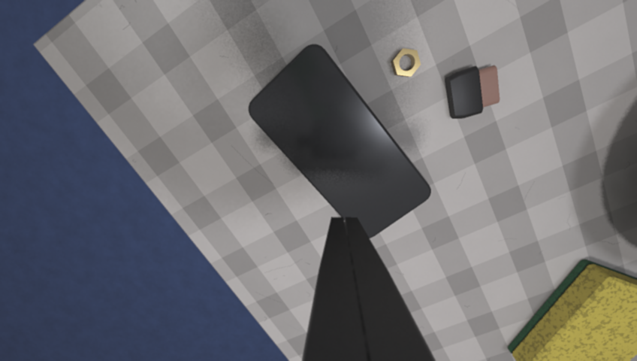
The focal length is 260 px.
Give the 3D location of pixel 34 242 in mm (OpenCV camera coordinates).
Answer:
(-1239, 271, 1124)

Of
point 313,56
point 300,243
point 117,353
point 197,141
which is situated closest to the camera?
point 313,56

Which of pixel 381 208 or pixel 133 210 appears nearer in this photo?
pixel 381 208

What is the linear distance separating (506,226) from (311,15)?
223mm

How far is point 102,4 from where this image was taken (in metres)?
0.174

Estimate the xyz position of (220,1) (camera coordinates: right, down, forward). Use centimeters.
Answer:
(-6.5, -11.9, 17.0)

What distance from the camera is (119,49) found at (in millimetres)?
182

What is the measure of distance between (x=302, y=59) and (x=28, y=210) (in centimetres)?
151.0

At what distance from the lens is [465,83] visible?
17.1 centimetres

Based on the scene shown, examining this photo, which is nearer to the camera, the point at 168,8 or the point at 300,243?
the point at 168,8

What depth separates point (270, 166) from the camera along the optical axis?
206mm

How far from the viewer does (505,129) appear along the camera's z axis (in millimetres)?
190

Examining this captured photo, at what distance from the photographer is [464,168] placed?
200mm

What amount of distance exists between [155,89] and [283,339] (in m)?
0.258

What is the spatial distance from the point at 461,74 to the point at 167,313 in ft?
4.940

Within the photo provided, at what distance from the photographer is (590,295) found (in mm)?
206

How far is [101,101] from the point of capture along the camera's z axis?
0.195 m
